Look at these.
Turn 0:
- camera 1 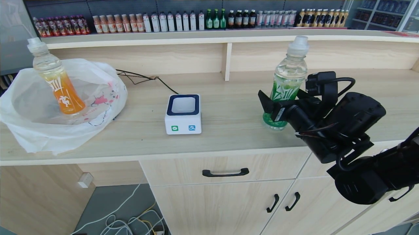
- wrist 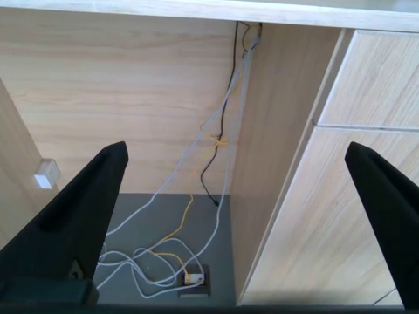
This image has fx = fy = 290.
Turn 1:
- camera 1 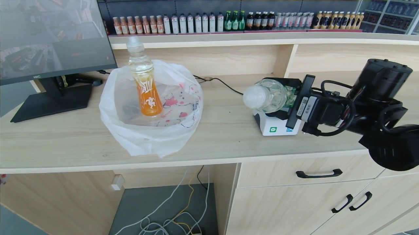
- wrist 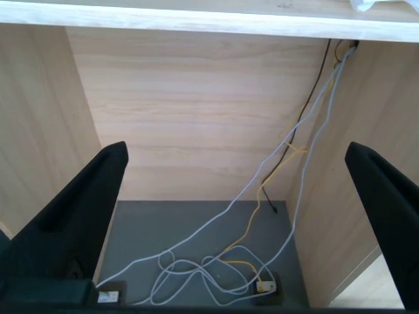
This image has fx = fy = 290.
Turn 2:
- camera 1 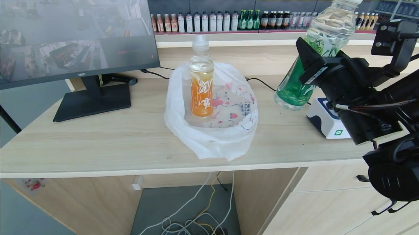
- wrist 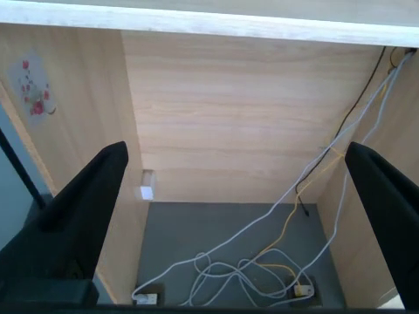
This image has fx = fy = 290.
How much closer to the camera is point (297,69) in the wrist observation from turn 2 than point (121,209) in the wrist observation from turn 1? 40.6 cm
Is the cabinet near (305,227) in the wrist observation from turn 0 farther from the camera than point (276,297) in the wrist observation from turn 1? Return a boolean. false
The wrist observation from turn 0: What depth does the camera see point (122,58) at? 86.7 cm
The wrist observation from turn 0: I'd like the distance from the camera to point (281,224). 57.5 cm
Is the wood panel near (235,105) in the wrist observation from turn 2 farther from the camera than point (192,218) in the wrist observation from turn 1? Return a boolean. false
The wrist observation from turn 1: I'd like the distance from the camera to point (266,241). 116.0 cm
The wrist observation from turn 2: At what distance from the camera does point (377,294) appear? 87.5 cm
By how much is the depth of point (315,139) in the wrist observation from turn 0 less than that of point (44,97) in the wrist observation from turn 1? 27.8 cm
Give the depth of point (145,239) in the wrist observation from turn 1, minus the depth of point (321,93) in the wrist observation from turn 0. 77.8 cm
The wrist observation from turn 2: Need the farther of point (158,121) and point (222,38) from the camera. point (158,121)
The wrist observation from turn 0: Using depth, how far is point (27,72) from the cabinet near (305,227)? 88.2 cm
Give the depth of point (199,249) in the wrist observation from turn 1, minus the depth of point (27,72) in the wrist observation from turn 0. 22.9 cm
